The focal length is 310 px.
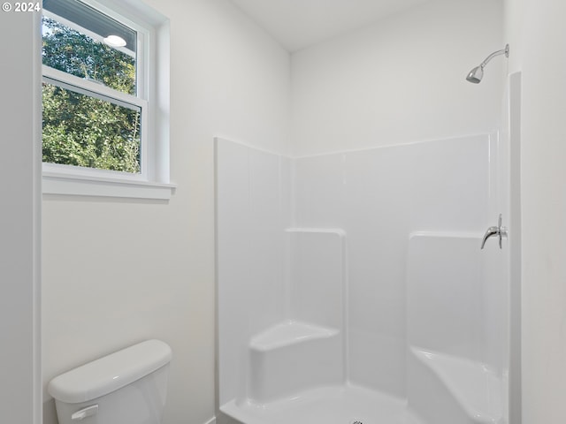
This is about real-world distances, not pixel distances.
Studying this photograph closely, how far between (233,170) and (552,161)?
5.28 feet

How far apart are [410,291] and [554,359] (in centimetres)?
154

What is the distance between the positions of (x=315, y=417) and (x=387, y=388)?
53 cm

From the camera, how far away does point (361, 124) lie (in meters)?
2.24

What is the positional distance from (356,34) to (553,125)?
2097mm

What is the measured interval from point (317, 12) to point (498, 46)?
3.73 feet

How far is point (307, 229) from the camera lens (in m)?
2.44

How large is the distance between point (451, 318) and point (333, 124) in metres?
1.55

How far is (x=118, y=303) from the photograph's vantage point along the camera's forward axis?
4.39 ft

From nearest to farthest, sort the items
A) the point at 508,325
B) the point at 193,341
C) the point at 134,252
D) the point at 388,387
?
the point at 508,325 → the point at 134,252 → the point at 193,341 → the point at 388,387

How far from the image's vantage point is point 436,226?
1939 mm

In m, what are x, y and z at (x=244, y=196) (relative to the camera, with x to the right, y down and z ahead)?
(-0.25, -0.10, 2.03)

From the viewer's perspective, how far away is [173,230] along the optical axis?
62.3 inches

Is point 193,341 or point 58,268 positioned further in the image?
point 193,341

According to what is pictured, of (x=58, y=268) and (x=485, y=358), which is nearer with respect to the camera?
(x=58, y=268)

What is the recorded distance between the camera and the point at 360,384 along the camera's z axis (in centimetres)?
215

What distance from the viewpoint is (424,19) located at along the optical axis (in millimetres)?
2020

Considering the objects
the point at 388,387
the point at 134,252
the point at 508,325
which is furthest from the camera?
the point at 388,387

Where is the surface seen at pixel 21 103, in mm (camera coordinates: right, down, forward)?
(-444, -184, 520)

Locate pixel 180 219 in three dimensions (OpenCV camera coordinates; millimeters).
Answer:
(-541, 40, 1622)

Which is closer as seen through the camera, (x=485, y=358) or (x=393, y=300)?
(x=485, y=358)

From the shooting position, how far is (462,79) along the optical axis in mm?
1891

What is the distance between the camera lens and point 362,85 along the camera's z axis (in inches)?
88.3
